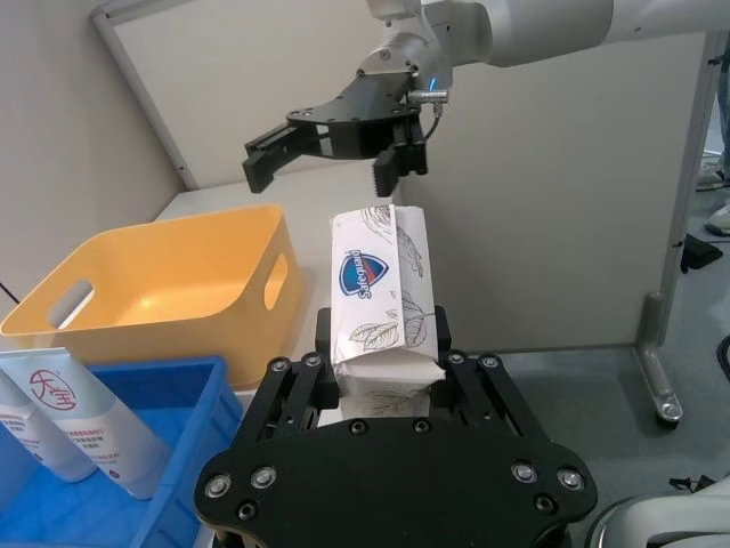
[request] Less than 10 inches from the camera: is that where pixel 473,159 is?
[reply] No
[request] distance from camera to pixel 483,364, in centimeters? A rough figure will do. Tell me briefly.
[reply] Seen from the camera, pixel 483,364 lies at a depth of 16 centimeters.
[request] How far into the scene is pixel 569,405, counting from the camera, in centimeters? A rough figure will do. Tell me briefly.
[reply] The estimated depth of pixel 569,405 from the camera is 118 centimeters.
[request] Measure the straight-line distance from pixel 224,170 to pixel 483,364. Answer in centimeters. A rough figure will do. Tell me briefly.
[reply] The 3D distance between pixel 224,170 and pixel 483,364 comes to 90 centimeters.
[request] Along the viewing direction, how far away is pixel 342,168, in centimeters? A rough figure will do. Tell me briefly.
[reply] From the lens, pixel 342,168 is about 96 centimeters away.
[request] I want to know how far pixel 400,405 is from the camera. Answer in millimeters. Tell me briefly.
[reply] The distance from the camera to pixel 400,405 is 159 millimeters.
